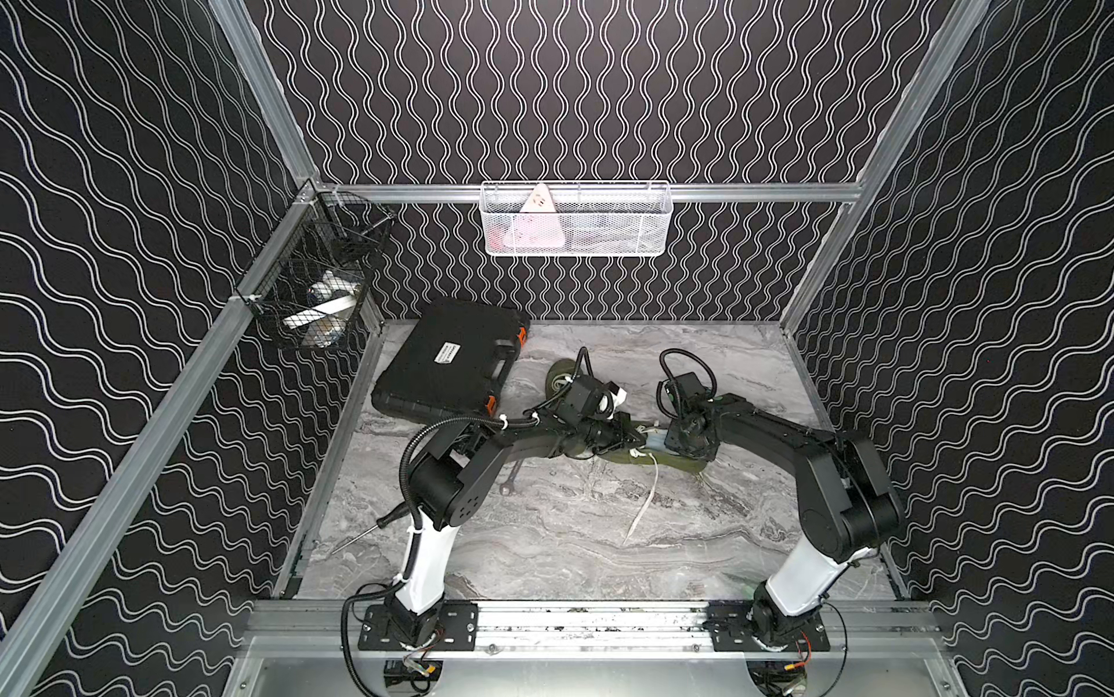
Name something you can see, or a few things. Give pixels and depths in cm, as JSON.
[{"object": "white items in black basket", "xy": [329, 302], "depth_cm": 76.1}, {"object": "black tool case", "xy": [448, 341], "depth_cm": 108.9}, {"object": "black wire basket", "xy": [309, 290], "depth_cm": 85.5}, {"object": "white wire basket", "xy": [520, 218], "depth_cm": 91.1}, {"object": "pink triangle card", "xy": [537, 225], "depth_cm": 88.1}]
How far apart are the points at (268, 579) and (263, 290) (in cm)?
55.1
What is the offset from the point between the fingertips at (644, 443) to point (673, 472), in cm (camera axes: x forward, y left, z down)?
3.7, -7.1, 7.0
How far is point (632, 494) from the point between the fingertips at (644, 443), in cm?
11.2
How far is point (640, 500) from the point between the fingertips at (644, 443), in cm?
12.0
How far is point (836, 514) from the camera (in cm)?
47.9
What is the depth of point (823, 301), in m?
1.13
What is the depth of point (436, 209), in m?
1.02
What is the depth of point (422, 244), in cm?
107.5
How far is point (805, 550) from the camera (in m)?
0.56
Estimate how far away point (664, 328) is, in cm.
122.8
